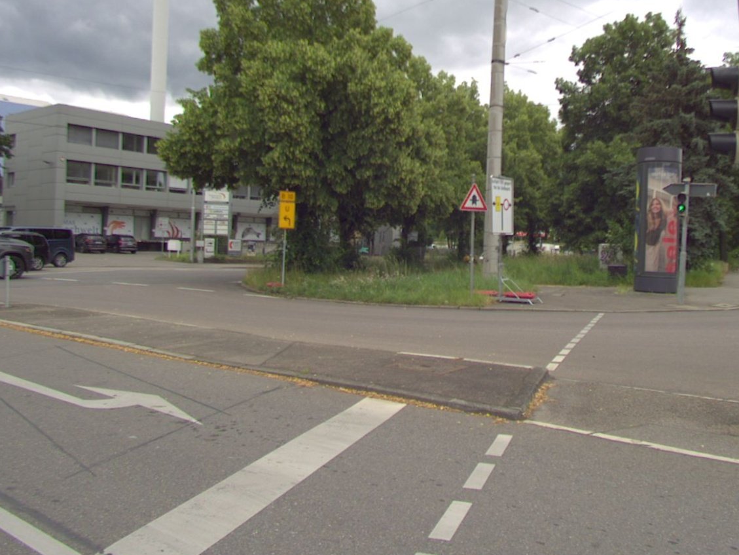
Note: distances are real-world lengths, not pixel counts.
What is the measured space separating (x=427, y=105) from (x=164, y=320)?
31.7m

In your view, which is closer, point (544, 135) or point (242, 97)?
point (242, 97)

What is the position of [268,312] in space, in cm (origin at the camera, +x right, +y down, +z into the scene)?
(-246, 84, 1659)

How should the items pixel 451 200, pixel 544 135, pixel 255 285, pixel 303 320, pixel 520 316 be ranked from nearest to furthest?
pixel 303 320
pixel 520 316
pixel 255 285
pixel 451 200
pixel 544 135

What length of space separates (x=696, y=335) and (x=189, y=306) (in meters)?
12.5

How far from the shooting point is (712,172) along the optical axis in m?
26.2

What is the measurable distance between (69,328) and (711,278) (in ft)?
77.5

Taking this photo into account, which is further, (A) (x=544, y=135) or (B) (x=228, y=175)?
(A) (x=544, y=135)

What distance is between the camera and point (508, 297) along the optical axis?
59.3ft

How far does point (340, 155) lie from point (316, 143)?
3.49ft

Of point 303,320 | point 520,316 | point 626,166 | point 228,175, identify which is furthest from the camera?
point 626,166

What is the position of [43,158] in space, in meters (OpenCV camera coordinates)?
(-28.88, -10.37, 60.30)

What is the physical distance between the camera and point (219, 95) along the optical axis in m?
26.4

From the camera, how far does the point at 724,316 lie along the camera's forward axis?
15181mm

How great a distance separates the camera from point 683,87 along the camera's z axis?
27.8 m

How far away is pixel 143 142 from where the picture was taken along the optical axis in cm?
6481

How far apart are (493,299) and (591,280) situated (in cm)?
1236

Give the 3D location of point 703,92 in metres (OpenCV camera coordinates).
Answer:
(14.72, -7.89, 27.24)

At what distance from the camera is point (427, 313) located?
17.0m

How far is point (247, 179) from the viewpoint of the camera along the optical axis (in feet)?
80.6

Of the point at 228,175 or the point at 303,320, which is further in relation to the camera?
the point at 228,175

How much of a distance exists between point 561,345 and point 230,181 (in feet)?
71.9

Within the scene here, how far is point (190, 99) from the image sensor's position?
27347 millimetres
